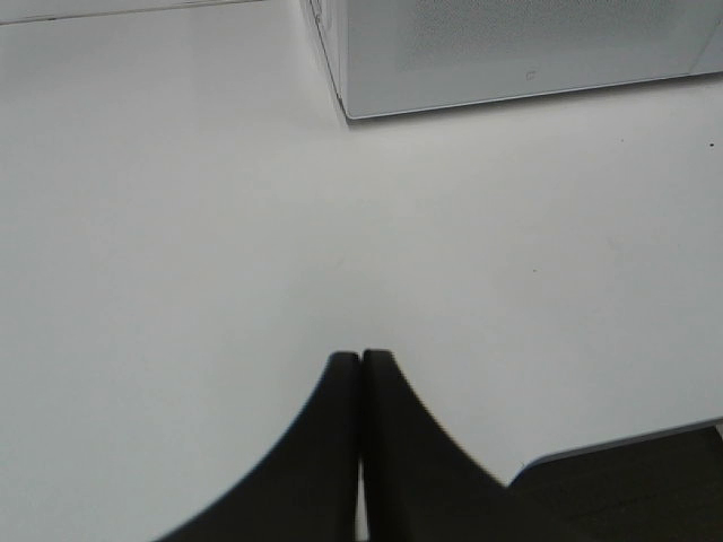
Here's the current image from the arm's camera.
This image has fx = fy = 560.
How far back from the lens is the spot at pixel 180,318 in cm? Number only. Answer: 40.6
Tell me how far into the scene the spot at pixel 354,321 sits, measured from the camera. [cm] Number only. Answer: 40.4
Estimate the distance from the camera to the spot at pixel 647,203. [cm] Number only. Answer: 47.1
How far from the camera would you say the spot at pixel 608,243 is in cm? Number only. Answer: 44.6
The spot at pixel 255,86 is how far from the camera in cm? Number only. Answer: 57.4
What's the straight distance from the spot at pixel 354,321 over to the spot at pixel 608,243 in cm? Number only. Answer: 21.4
